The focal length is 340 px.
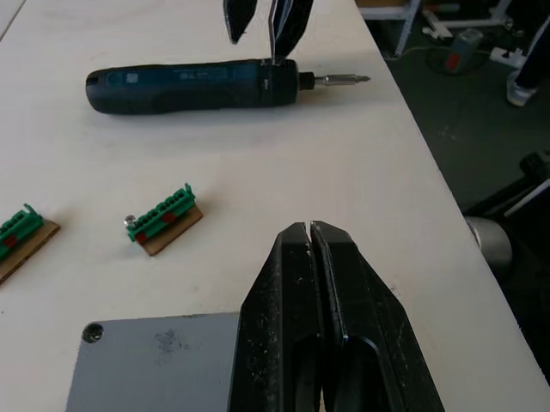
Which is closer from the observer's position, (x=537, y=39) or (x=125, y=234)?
(x=125, y=234)

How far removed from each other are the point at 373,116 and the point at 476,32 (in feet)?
4.470

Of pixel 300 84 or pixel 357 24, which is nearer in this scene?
pixel 300 84

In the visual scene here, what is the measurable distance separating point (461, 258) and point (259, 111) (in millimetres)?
192

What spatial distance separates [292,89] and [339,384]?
0.811 feet

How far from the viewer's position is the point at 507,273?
1.024 ft

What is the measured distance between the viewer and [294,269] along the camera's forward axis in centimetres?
6.9

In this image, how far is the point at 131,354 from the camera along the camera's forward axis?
5.07 inches

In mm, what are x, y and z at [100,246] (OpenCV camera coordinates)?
(-113, 26, 215)

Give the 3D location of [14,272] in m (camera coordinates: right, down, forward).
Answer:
(-0.160, 0.041, 0.204)

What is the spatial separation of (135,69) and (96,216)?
0.122 metres

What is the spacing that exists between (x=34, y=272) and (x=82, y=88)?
0.178 m

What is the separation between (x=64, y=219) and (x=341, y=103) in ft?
0.779

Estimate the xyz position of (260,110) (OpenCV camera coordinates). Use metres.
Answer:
(-0.013, -0.082, 0.292)

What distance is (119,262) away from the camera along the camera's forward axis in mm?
210

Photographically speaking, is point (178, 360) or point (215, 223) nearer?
point (178, 360)

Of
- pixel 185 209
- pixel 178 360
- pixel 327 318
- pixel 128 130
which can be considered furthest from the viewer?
pixel 128 130

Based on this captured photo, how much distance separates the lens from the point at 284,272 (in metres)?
0.068

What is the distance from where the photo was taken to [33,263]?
207 mm

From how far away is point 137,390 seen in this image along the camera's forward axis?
0.122 m

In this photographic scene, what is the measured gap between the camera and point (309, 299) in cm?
6.3

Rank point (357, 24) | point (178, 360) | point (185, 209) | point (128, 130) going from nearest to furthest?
1. point (178, 360)
2. point (185, 209)
3. point (128, 130)
4. point (357, 24)

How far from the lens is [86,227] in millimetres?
223
